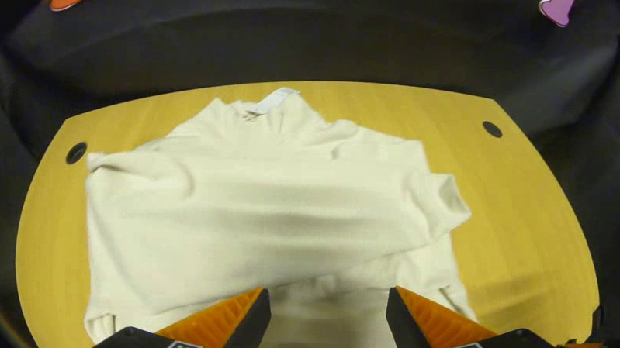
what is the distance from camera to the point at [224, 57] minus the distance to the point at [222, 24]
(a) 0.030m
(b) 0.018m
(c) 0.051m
c
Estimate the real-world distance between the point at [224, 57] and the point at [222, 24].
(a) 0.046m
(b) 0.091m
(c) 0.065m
c
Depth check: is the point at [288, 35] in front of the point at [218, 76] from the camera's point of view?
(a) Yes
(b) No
a
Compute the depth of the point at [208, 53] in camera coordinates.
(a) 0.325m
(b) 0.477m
a
